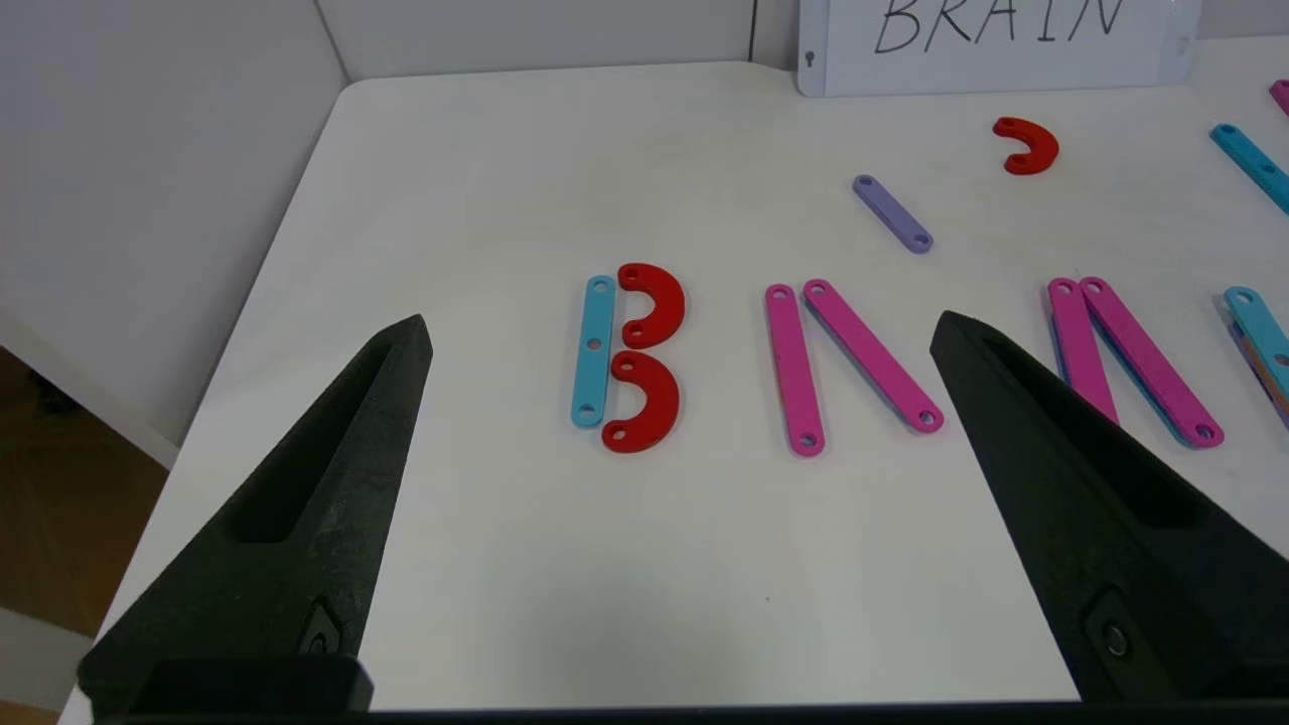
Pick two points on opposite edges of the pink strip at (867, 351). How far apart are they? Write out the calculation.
Physical size ≈ 12.8 cm
Edge pixels: (807, 282), (936, 430)
Apparent size = √((936 - 807)² + (430 - 282)²) = 196 px
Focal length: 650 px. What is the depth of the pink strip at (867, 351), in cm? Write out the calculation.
Distance from the camera = focal length × physical size / apparent size = 650 × 12.8 / 196 = 42.4 cm
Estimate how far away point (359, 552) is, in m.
0.088
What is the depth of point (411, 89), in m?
0.624
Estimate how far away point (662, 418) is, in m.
0.386
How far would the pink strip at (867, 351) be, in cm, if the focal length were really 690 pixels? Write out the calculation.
Distance from the camera = focal length × physical size / apparent size = 690 × 12.8 / 196 = 45.1 cm
